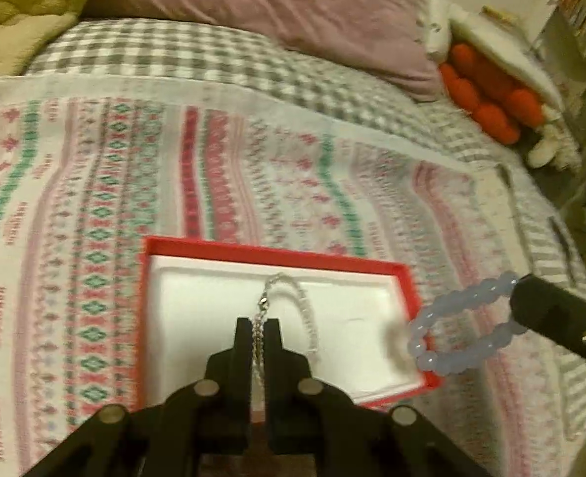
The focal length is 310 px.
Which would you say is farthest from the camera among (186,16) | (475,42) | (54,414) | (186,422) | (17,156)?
(475,42)

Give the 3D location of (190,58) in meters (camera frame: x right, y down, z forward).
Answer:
(-0.109, -0.205, 0.287)

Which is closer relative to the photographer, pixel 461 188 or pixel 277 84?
pixel 277 84

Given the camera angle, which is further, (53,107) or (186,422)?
(53,107)

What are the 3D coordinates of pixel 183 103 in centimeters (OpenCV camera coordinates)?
(-10.1, -13.1, 25.8)

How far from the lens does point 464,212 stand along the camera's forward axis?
41.9cm

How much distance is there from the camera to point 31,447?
0.086 meters

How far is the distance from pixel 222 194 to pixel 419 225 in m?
0.228

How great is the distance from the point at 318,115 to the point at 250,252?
0.782ft

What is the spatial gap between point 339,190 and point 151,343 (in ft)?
0.815

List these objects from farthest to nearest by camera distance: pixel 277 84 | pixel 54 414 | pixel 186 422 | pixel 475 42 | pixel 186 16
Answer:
pixel 475 42
pixel 186 16
pixel 277 84
pixel 54 414
pixel 186 422

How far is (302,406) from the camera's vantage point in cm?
7.2

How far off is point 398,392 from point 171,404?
151 mm

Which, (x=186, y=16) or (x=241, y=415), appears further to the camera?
(x=186, y=16)

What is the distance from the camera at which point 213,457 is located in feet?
0.443

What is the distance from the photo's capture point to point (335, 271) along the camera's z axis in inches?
7.74

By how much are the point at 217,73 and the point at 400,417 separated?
1.114 ft

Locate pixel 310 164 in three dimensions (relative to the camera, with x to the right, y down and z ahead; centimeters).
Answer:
(2.0, -8.1, 32.7)

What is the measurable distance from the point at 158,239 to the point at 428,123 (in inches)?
21.50

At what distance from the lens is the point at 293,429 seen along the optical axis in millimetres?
64

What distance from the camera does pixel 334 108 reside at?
1.213ft

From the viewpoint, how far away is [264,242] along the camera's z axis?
23.5cm

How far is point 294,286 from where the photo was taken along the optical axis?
182 mm
